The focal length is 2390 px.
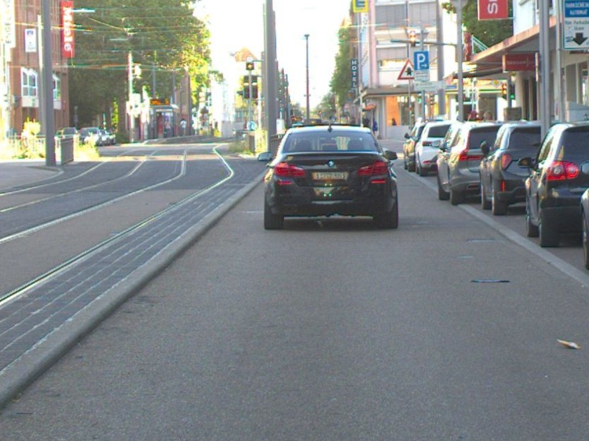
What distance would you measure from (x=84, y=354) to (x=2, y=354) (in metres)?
0.53

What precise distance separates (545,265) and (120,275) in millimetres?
5077

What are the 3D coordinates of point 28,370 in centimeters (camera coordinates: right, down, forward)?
(-159, 89, 1437)

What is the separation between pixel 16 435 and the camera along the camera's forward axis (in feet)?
39.1

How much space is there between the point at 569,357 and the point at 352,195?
659 inches

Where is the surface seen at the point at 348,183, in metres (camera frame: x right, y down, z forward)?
(0.73, -0.50, 32.18)

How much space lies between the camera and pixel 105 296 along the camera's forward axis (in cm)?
2018

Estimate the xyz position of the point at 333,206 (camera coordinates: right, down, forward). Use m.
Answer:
(0.53, -0.20, 32.40)

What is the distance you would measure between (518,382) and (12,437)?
3642 millimetres

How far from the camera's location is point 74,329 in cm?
1717

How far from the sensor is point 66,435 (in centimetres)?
1186

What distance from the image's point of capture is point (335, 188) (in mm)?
32387

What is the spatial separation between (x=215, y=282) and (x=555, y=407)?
417 inches

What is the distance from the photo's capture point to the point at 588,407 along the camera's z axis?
13.0 m

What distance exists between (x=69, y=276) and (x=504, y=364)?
899 cm

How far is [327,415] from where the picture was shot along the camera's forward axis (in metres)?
12.7

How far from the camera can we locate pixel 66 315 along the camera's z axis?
18.5 meters

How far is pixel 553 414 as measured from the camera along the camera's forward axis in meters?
12.6
